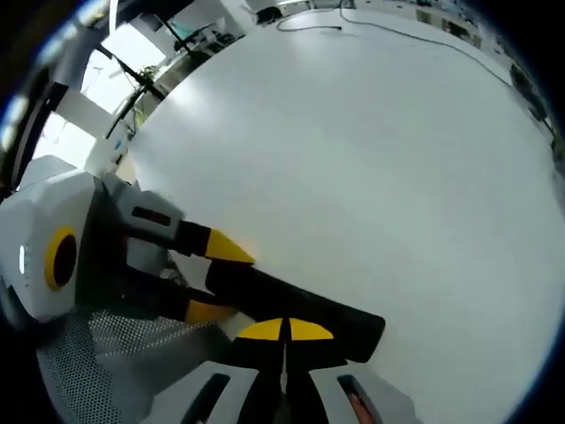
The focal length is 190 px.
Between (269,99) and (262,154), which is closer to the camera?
(262,154)

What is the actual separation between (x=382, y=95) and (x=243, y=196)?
0.209 meters

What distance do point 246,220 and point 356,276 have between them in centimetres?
10.9

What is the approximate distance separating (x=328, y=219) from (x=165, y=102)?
68.3cm

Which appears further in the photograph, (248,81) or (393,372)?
(248,81)

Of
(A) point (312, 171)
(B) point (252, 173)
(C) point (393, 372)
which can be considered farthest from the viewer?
(B) point (252, 173)

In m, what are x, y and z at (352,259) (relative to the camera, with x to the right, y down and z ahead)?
(0.052, 0.023, 0.133)

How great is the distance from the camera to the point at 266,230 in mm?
164

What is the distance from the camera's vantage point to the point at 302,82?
211mm

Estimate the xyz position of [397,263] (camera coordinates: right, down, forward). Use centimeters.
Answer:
(8.6, 2.6, 11.9)

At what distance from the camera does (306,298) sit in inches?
4.98

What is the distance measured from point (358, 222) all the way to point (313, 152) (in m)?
0.081

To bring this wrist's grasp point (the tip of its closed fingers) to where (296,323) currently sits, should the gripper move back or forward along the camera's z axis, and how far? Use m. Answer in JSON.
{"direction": "back", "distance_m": 0.031}

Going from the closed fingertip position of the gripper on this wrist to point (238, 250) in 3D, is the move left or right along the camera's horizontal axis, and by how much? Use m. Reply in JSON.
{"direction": "left", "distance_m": 0.045}

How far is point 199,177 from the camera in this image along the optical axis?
0.219 metres

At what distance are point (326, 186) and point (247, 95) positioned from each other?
221 mm

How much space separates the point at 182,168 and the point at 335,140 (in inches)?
8.57

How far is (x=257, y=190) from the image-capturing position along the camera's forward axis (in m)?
0.180

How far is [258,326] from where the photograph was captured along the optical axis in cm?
9.0

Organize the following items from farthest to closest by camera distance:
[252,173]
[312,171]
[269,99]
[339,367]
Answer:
1. [269,99]
2. [252,173]
3. [312,171]
4. [339,367]

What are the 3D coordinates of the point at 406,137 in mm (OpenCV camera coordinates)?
(123, -91, 140)

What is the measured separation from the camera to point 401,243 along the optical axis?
12.2 cm

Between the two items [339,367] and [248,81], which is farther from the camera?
[248,81]

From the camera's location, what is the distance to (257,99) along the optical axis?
0.756 ft

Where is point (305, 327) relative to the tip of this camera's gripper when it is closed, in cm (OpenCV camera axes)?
(0.1, -0.1, -3.5)

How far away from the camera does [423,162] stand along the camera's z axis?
0.422ft

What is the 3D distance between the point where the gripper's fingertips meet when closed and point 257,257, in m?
0.056
